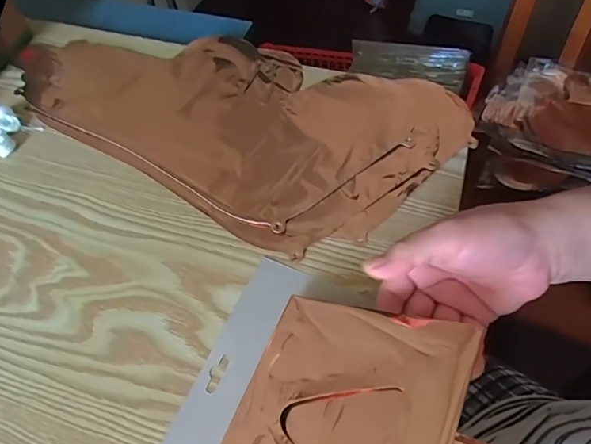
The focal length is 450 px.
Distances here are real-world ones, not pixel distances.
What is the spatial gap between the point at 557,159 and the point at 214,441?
0.668m

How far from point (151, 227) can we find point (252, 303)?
4.69 inches

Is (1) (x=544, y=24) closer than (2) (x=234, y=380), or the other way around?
(2) (x=234, y=380)

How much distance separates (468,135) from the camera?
430 mm

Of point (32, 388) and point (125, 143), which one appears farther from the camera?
point (125, 143)

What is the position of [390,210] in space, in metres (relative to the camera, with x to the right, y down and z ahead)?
(0.083, -0.010, 0.390)

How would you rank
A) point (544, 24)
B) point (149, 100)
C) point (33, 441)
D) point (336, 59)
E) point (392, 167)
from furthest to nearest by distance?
1. point (544, 24)
2. point (336, 59)
3. point (149, 100)
4. point (392, 167)
5. point (33, 441)

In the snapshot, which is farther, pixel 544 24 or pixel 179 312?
pixel 544 24

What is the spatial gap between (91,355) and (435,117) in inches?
14.63

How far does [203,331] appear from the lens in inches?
13.29

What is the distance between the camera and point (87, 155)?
1.456ft

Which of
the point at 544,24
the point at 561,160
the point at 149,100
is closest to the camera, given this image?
the point at 149,100

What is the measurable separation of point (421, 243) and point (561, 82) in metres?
0.725

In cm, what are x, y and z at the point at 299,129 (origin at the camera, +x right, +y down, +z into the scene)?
(0.4, -9.2, 44.7)

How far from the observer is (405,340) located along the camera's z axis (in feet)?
0.851

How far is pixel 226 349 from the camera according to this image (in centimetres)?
32.7

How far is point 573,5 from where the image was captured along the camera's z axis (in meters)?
1.391

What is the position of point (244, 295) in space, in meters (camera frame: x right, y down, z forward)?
(-0.040, 0.058, 0.352)

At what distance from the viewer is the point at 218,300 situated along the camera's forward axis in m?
0.351

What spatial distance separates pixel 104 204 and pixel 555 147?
670 millimetres

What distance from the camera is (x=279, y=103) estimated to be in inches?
18.31

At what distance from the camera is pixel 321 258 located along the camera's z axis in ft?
1.199

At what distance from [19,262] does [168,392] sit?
0.182m
